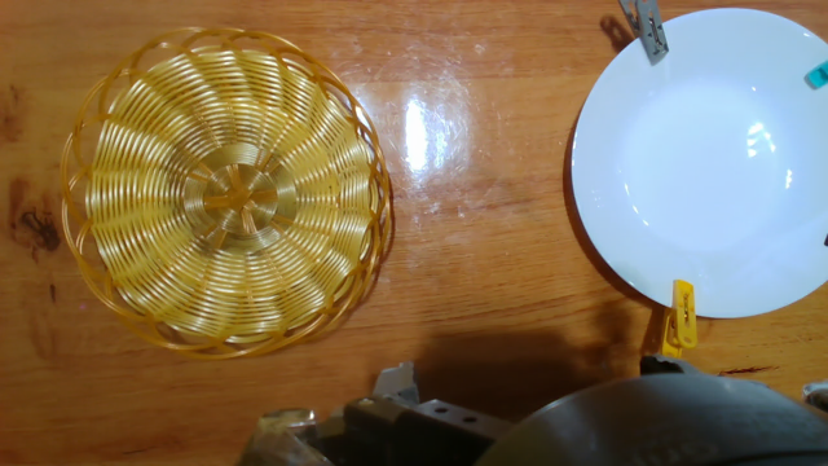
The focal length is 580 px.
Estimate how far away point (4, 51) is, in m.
0.426
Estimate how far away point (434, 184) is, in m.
0.425
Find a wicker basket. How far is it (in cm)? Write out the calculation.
Location: (225, 174)
Endpoints: (63, 198), (390, 188)
Span in pixels = sqrt((390 - 63)^2 + (198 - 188)^2) = 327 px
Real span ≈ 22.7 cm
Depth = focal length * real span / span in pixels = 580 * 22.7 / 327 = 40.3 cm
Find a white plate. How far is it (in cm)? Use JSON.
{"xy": [700, 146], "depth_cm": 41.5}
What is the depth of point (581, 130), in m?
0.396
